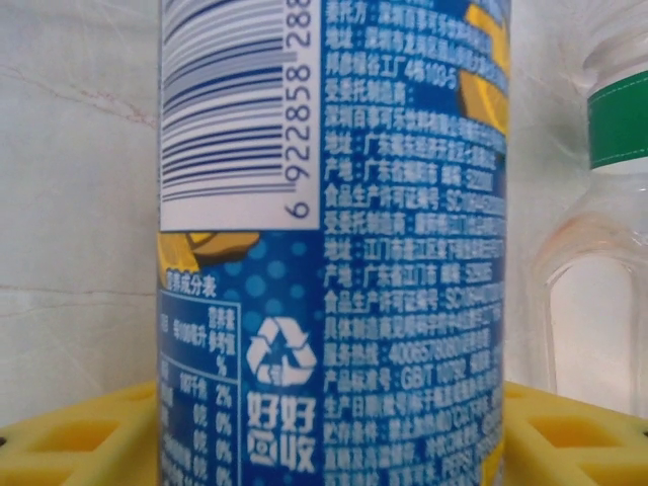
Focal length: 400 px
<question>What's the 3D distance the blue-labelled bottle at pixel [335, 253] to the surface at [133, 408], in centimetres? A rough figure will do.</question>
<answer>5 cm.</answer>
<question>What's the 3D distance the surface at [600, 341] to the surface at [584, 436], in centimetres? A rough figure will do.</question>
<answer>7 cm.</answer>
<question>What's the 3D distance the surface at [110, 70] to the surface at [511, 72], in centimetres? A rough figure will do.</question>
<answer>11 cm.</answer>
<question>What's the 3D distance the surface at [69, 245] to the surface at [117, 26], in centimetres? A rough figure will do.</question>
<answer>5 cm.</answer>
<question>The blue-labelled bottle at pixel [335, 253] vs the surface at [133, 408]: is the first one nearer the camera? Yes or no?</question>
<answer>Yes.</answer>
<question>Quick one: depth of the surface at [117, 26], in centimetres? A rough figure will do.</question>
<answer>9 cm.</answer>
<question>Is distance camera to the surface at [69, 245] smaller than 6 cm? Yes or no?</question>
<answer>No.</answer>
